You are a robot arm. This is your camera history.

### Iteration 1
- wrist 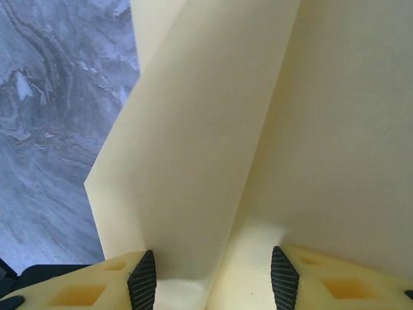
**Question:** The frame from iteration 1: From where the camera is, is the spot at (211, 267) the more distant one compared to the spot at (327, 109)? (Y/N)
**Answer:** Y

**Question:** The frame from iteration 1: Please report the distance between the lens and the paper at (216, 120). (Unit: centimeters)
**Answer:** Approx. 9.6 centimeters


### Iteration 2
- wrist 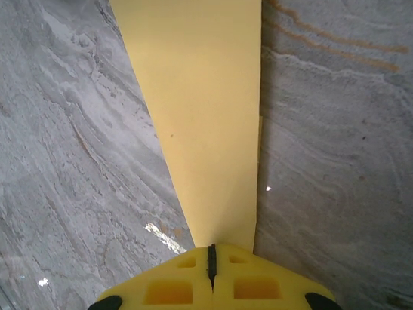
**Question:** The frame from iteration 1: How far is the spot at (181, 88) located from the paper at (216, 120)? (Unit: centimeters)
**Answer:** Approx. 1.7 centimeters

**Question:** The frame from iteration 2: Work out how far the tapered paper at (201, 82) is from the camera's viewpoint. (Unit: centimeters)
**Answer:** Approx. 8.5 centimeters

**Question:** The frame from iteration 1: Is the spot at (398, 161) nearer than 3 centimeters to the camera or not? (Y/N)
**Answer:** N

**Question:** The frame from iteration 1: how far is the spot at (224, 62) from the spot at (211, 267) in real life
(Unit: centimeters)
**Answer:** Approx. 7.6 centimeters

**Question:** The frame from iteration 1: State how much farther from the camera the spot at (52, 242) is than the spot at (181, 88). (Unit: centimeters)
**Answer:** Approx. 12.5 centimeters

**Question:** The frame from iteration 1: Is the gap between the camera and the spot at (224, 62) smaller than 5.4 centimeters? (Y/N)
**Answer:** N

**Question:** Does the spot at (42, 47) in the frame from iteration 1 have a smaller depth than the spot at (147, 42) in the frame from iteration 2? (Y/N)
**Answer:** N

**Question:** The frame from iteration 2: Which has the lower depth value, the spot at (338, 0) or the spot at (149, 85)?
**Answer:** The spot at (338, 0)

